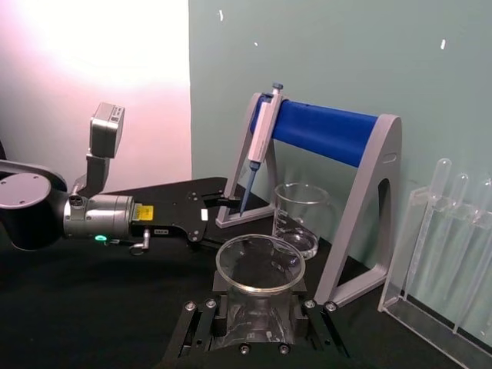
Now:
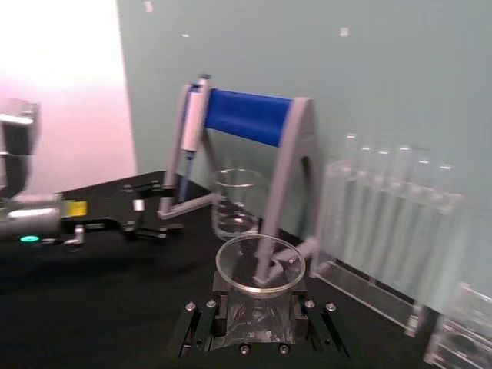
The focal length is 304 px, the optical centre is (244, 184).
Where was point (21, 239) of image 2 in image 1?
[94, 238]
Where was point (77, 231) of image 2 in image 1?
[145, 235]
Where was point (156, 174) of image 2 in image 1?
[216, 180]
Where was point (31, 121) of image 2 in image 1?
[117, 125]
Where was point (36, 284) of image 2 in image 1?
[99, 281]
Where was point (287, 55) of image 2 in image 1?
[368, 68]
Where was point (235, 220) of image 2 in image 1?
[293, 236]
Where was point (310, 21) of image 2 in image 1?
[400, 32]
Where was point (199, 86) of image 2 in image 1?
[271, 96]
